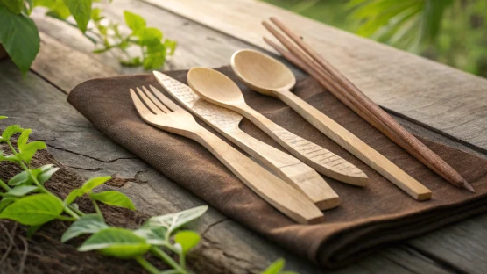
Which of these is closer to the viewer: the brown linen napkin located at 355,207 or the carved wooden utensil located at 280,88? The brown linen napkin.
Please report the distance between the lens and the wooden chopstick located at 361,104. 0.706 m.
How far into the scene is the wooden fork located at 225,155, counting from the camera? 0.629 m.
